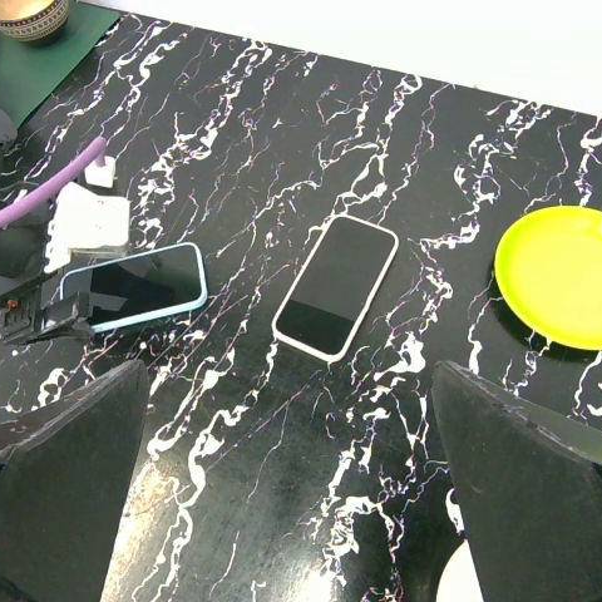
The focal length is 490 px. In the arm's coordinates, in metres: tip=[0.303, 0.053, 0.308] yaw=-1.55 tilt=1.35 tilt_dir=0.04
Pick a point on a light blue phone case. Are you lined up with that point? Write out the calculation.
Light blue phone case: at (198, 301)
Going straight down, the gripper lands at: (324, 493)
Offset right in the image: about -0.115 m
Offset up in the image: about 0.175 m
Image right, in the arm's axes = (cos(yaw), sin(yaw)) = (cos(-1.55), sin(-1.55)) = (0.021, -1.000)
Image up, in the arm's axes = (-sin(yaw), cos(yaw)) = (1.000, 0.021)
Move = offset right * image right + offset up * image up = -0.115 * (0.021, -1.000) + 0.175 * (1.000, 0.021) = (0.173, 0.119) m
New position = tip + move = (0.303, 0.053) + (0.173, 0.119) = (0.476, 0.172) m
Length of the move = sqrt(0.173^2 + 0.119^2) = 0.210 m
Lined up (within 0.02 m)? 0.210 >= 0.02, so no
